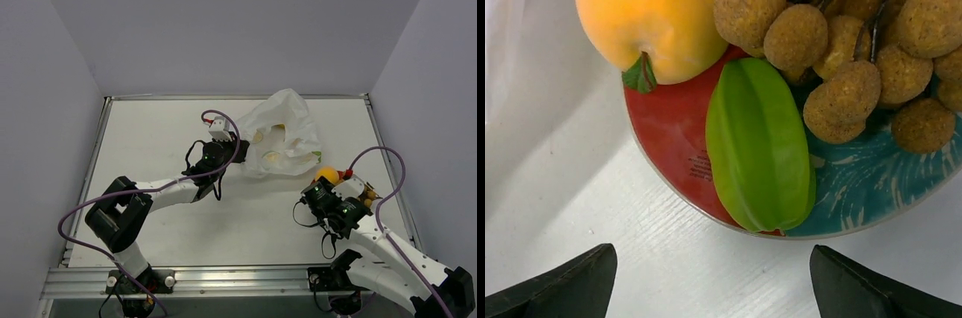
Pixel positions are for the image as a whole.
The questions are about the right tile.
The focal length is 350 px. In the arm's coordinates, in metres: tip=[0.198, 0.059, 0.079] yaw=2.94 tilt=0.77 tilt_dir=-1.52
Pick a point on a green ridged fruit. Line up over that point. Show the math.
Green ridged fruit: pixel (760, 140)
Spot straight below the gripper: (735, 230)
Error right in the image ≈ 0.019 m
Error up in the image ≈ 0.048 m
Image right, in the arm's axes = (cos(yaw), sin(yaw)) = (cos(2.94), sin(2.94)) = (-0.980, 0.200)
Image up, in the arm's axes = (-sin(yaw), cos(yaw)) = (-0.200, -0.980)
Move = error right · image right + error up · image up = 0.019 · (-0.980, 0.200) + 0.048 · (-0.200, -0.980) = (-0.028, -0.043) m
New position = tip + move = (0.198, 0.059) + (-0.028, -0.043) = (0.170, 0.016) m
Distance to move = √((-0.028)² + (-0.043)²) = 0.051 m
Lined up already (within 0.02 m)? 0.051 ≥ 0.02, so no
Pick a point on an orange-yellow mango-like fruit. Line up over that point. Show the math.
Orange-yellow mango-like fruit: pixel (654, 30)
Spot straight below the gripper: (735, 230)
Error right in the image ≈ -0.023 m
Error up in the image ≈ 0.093 m
Image right, in the arm's axes = (cos(yaw), sin(yaw)) = (cos(2.94), sin(2.94)) = (-0.980, 0.200)
Image up, in the arm's axes = (-sin(yaw), cos(yaw)) = (-0.200, -0.980)
Move = error right · image right + error up · image up = -0.023 · (-0.980, 0.200) + 0.093 · (-0.200, -0.980) = (0.004, -0.096) m
New position = tip + move = (0.198, 0.059) + (0.004, -0.096) = (0.202, -0.037) m
Distance to move = √(0.004² + (-0.096)²) = 0.096 m
Lined up already (within 0.02 m)? 0.096 ≥ 0.02, so no
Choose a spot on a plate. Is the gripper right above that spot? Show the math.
Plate: pixel (672, 136)
Spot straight below the gripper: (735, 230)
Error right in the image ≈ -0.039 m
Error up in the image ≈ 0.054 m
Image right, in the arm's axes = (cos(yaw), sin(yaw)) = (cos(2.94), sin(2.94)) = (-0.980, 0.200)
Image up, in the arm's axes = (-sin(yaw), cos(yaw)) = (-0.200, -0.980)
Move = error right · image right + error up · image up = -0.039 · (-0.980, 0.200) + 0.054 · (-0.200, -0.980) = (0.027, -0.061) m
New position = tip + move = (0.198, 0.059) + (0.027, -0.061) = (0.225, -0.002) m
Distance to move = √(0.027² + (-0.061)²) = 0.067 m
Lined up (within 0.02 m)? 0.067 ≥ 0.02, so no
